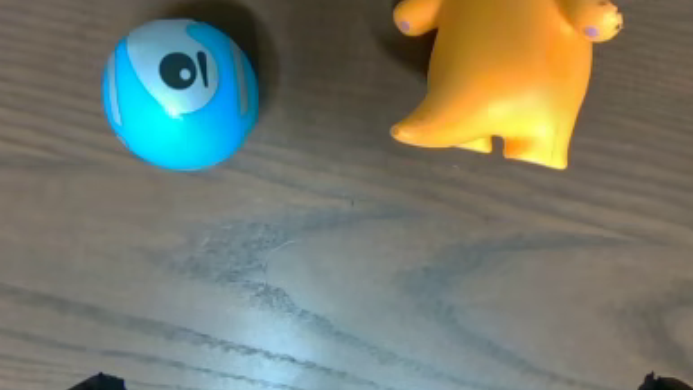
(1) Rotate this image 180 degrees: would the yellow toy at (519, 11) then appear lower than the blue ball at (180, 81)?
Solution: yes
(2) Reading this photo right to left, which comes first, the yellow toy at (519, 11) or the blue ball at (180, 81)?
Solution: the yellow toy
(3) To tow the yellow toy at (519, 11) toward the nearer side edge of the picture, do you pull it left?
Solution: no
